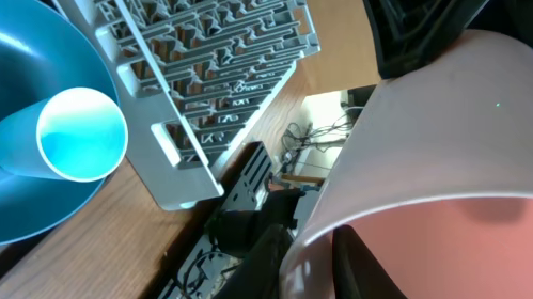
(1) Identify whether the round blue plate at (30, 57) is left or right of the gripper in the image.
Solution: left
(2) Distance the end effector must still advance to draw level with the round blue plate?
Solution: 24.1 centimetres
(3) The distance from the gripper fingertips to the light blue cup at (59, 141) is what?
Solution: 31.7 centimetres
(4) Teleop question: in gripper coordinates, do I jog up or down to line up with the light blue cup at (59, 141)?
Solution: down
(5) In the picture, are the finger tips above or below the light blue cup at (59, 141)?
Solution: below
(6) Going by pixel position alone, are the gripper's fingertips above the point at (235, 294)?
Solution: yes
